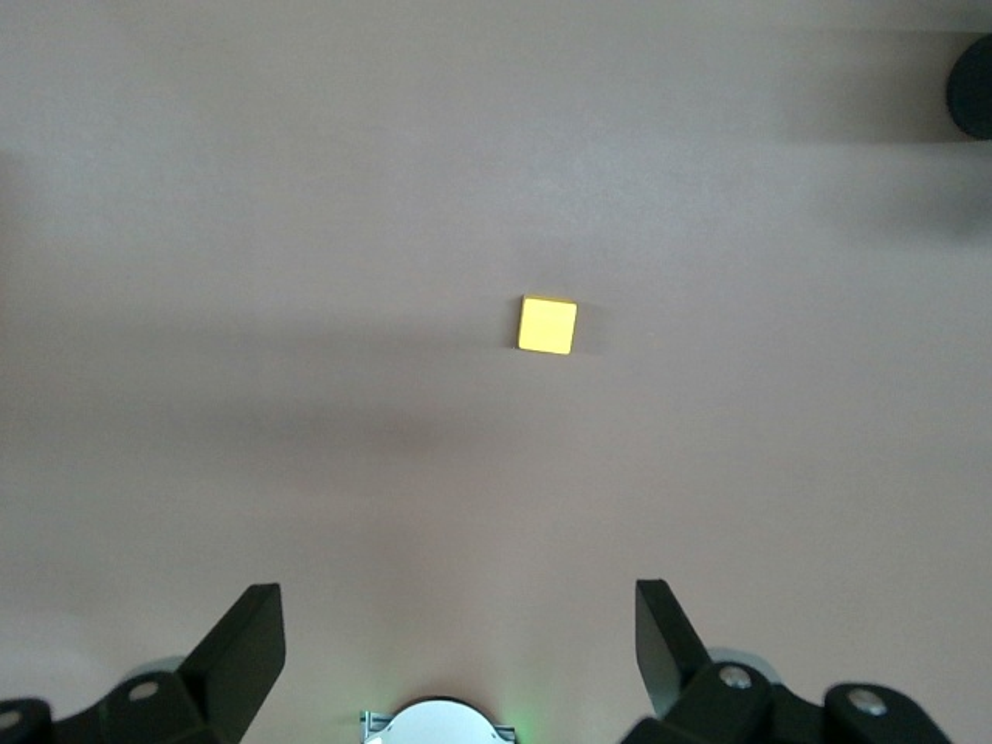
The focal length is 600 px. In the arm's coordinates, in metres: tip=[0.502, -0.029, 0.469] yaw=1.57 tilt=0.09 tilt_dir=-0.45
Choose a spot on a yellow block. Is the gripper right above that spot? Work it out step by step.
Yellow block: at (546, 316)
Going straight down, the gripper lands at: (501, 344)
Error right in the picture ≈ 0.044 m
Error up in the picture ≈ 0.033 m
Picture right, in the arm's axes = (cos(yaw), sin(yaw)) = (cos(1.57), sin(1.57)) = (0.001, 1.000)
Picture up, in the arm's axes = (-sin(yaw), cos(yaw)) = (-1.000, 0.001)
Move = error right × picture right + error up × picture up = 0.044 × (0.001, 1.000) + 0.033 × (-1.000, 0.001) = (-0.033, 0.044) m
Goal = tip + move = (0.502, -0.029) + (-0.033, 0.044) = (0.469, 0.015) m
Length of the move = √((-0.033)² + 0.044²) = 0.055 m
Lined up (within 0.02 m)? 0.055 ≥ 0.02, so no
